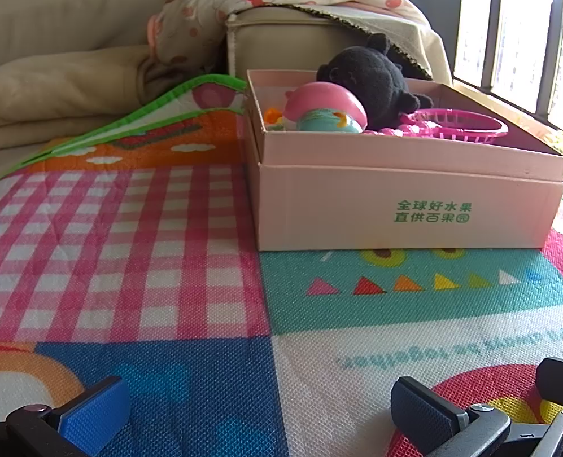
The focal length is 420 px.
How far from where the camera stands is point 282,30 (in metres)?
0.42

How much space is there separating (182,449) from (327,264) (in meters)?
0.13

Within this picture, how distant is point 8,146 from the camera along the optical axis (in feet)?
1.97

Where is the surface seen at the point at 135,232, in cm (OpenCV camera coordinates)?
(-9.0, 0.1, 25.1)

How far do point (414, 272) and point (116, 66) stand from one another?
22.19 inches

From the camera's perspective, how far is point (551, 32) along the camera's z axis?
2098 mm

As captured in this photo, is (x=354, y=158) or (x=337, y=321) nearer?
(x=337, y=321)

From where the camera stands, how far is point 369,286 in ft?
0.70

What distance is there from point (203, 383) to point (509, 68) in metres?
3.33

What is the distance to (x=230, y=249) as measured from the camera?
239mm

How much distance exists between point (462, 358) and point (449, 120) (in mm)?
212

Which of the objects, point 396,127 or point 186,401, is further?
point 396,127

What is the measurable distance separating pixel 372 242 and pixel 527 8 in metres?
3.12

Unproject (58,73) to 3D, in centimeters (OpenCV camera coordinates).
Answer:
(-34.9, -26.0, 57.9)

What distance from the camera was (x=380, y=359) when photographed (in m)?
0.17

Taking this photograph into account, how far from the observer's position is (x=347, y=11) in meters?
0.45

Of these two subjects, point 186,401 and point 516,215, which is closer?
point 186,401

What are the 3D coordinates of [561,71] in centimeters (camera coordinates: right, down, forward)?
(180.8, -107.1, 216.0)

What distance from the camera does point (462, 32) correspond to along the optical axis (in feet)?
10.35

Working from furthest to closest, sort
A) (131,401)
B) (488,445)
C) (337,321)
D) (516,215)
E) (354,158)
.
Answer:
(516,215), (354,158), (337,321), (131,401), (488,445)

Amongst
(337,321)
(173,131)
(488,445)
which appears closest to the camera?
(488,445)

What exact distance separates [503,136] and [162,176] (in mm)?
267

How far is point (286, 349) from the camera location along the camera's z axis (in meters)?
0.17
